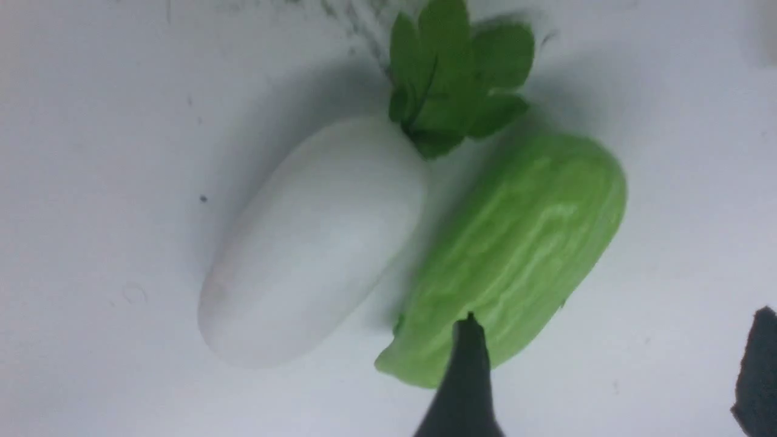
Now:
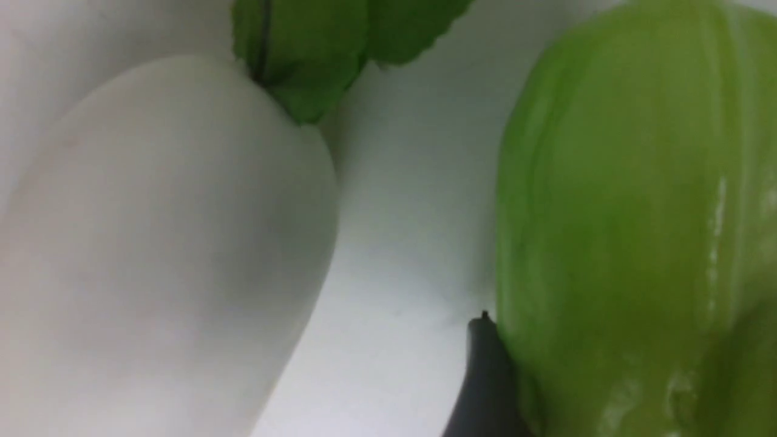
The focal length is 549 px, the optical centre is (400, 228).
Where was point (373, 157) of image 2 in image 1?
[450, 173]
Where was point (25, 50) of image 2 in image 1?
[276, 83]
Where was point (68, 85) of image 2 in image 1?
[295, 106]
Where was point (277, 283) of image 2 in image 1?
[405, 227]
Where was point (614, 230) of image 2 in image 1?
[567, 228]
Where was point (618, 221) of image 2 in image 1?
[569, 224]
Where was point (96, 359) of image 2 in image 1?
[324, 246]
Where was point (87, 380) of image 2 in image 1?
[318, 255]
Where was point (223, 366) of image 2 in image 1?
[373, 262]
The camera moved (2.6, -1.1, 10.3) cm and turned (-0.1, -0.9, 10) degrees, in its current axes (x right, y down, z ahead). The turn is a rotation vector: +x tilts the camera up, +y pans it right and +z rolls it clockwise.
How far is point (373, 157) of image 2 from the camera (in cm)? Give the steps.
Same point in image 1: (450, 173)
Lens distortion: small
Corrected for the turn = (450, 173) rotated by (0.1, 0.9, -10) degrees = (448, 163)
Parallax in x = 448 - 373 = 75 px
Pixels from centre = 448 - 400 = 48 px
Depth = (focal length * move right - pixels from centre * move ahead) / parallax = (549 * 2.6 - 48 * 10.3) / 75 = (1427.4 - 494.4) / 75 = 933 / 75 = 12.4 cm
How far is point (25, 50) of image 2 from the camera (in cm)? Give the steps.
Same point in image 1: (276, 83)
Lens distortion: small
Corrected for the turn = (276, 83) rotated by (0.1, 0.9, -10) degrees = (262, 105)
Parallax in x = 262 - 25 = 237 px
Pixels from centre = 262 - 400 = -138 px
Depth = (focal length * move right - pixels from centre * move ahead) / parallax = (549 * 2.6 - (-138) * 10.3) / 237 = (1427.4 - (-1421.4)) / 237 = 2848.8 / 237 = 12.0 cm
